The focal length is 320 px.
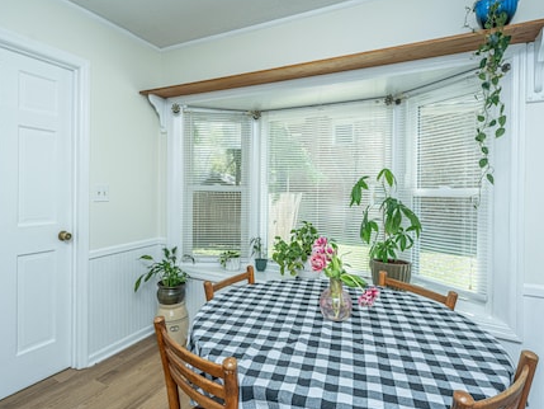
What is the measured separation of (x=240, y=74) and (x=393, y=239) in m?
1.63

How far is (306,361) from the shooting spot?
102 cm

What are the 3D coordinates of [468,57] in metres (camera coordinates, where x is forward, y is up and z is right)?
(1.86, 0.82, 1.08)

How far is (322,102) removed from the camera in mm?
2642

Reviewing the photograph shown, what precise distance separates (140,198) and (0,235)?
3.31 ft

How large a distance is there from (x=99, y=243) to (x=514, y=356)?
2653 mm

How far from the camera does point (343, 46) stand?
2.19m

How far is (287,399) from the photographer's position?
871 mm

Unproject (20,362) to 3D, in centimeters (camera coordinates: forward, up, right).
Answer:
(196, -100, -159)

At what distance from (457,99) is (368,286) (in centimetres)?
135

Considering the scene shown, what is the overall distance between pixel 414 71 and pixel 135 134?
210 centimetres

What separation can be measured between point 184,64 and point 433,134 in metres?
2.04

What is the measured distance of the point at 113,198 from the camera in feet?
7.99

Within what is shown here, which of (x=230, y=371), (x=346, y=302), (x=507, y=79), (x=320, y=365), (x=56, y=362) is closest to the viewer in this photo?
(x=230, y=371)

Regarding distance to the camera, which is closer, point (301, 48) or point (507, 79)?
point (507, 79)

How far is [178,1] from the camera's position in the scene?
6.89 ft

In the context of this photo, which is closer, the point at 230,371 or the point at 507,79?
the point at 230,371

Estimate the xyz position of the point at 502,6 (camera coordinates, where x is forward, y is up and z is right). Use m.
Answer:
(1.66, 0.97, 1.13)

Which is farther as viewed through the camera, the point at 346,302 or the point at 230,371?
the point at 346,302

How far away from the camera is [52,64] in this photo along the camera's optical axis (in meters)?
2.06

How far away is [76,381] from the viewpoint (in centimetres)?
211

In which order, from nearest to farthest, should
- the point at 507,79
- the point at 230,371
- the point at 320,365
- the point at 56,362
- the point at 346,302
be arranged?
the point at 230,371, the point at 320,365, the point at 346,302, the point at 507,79, the point at 56,362

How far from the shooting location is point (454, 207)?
7.13 feet
